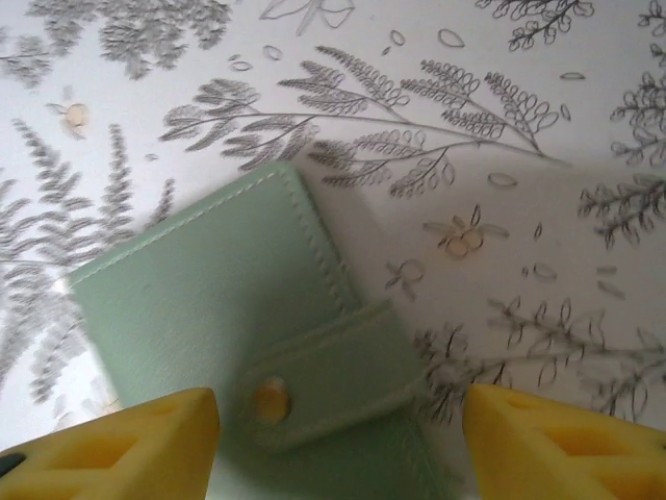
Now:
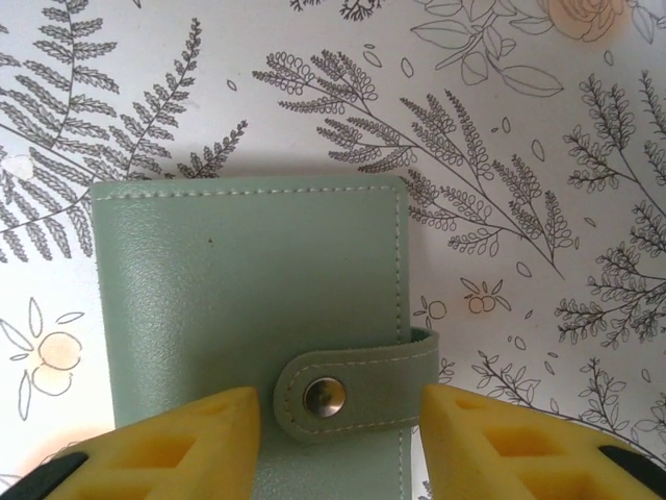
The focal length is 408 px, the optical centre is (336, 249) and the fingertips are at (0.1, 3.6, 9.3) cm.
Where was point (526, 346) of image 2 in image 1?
[555, 272]
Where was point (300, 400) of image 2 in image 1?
[252, 409]
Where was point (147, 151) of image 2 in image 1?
[120, 237]
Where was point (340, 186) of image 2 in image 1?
[231, 194]
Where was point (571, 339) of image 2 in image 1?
[627, 237]
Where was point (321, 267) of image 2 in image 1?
[234, 274]
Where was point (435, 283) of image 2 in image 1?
[396, 243]
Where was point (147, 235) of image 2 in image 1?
[108, 301]
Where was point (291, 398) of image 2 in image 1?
[242, 409]
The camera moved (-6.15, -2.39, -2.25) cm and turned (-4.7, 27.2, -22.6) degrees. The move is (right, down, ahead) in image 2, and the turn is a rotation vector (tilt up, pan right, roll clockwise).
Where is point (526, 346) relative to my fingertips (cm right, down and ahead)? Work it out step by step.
Same point in image 1: (555, 272)
Lens distortion: small
Corrected for the turn = (555, 272) rotated by (4.7, -27.2, 22.6) degrees = (331, 275)
Parallax in x = 331 - 526 = -195 px
Pixels from centre = 331 - 336 = -5 px
Depth = (focal length × move right - pixels from centre × move ahead) / parallax = (408 × (-6.15) - (-5) × (-2.25)) / (-195) = (-2509.2 - 11.25) / (-195) = -2520.45 / (-195) = 12.9 cm
Right of the camera = (x - centre x) × depth / focal length = (526 - 336) × 12.9 / 408 = 6.0 cm
Down from the camera = (y - centre y) × depth / focal length = (346 - 249) × 12.9 / 408 = 3.1 cm
From the fingertips = (right, down, depth) - fingertips = (6.0, 3.1, 12.9) - (0.1, 3.6, 9.3) = (5.9, -0.5, 3.6) cm
Would closing now pinch that exact spot? no
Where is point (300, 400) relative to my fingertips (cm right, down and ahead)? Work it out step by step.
Same point in image 1: (252, 409)
Lens distortion: small
Corrected for the turn = (252, 409) rotated by (4.7, -27.2, 22.6) degrees = (-52, 312)
Parallax in x = -52 - 300 = -352 px
Pixels from centre = -52 - 336 = -388 px
Depth = (focal length × move right - pixels from centre × move ahead) / parallax = (408 × (-6.15) - (-388) × (-2.25)) / (-352) = (-2509.2 - 873) / (-352) = -3382.2 / (-352) = 9.6 cm
Right of the camera = (x - centre x) × depth / focal length = (300 - 336) × 9.6 / 408 = -0.8 cm
Down from the camera = (y - centre y) × depth / focal length = (400 - 249) × 9.6 / 408 = 3.6 cm
From the fingertips = (right, down, depth) - fingertips = (-0.8, 3.6, 9.6) - (0.1, 3.6, 9.3) = (-0.9, 0.0, 0.3) cm
Would closing now pinch that exact spot? yes
